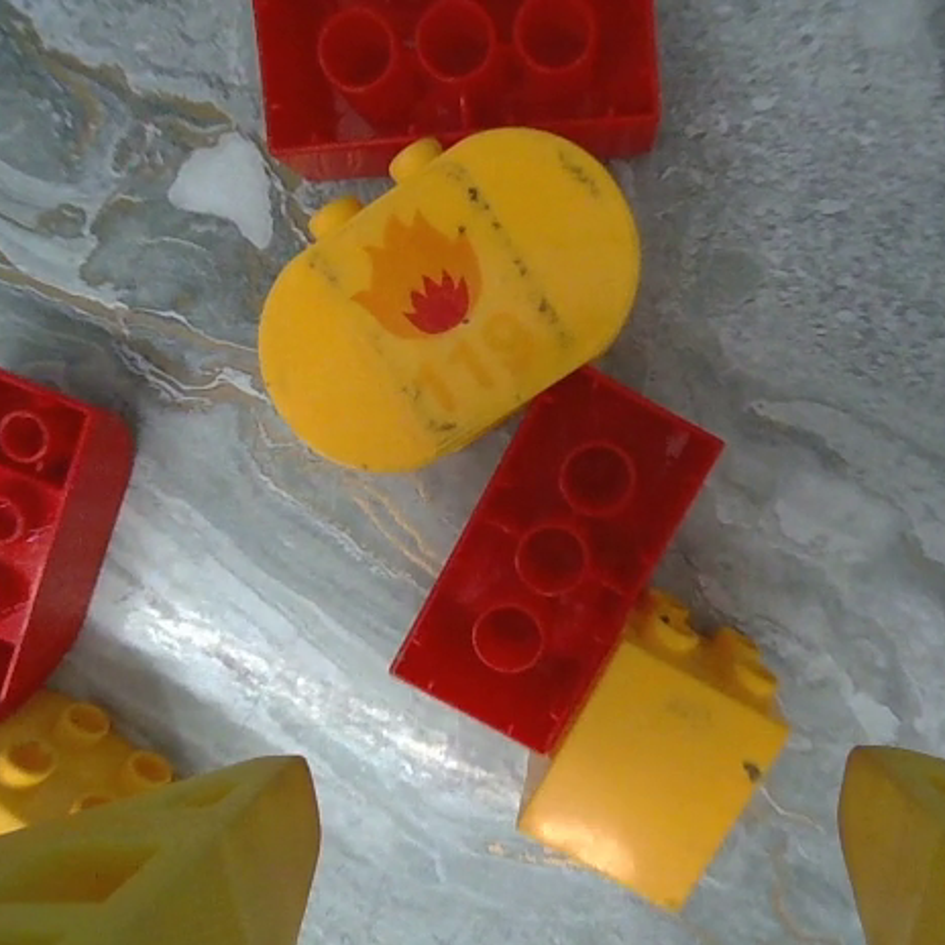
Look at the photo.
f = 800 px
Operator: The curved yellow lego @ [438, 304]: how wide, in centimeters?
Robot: It measures about 3.8 centimeters.
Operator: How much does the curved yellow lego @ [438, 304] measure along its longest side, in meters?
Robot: Roughly 0.062 meters at its longest.
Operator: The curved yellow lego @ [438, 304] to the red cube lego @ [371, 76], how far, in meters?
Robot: Looks like 0.043 meters.
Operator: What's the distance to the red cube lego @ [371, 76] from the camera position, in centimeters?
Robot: Roughly 13.1 centimeters.
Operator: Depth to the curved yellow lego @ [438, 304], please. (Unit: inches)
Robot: Roughly 4.8 inches.
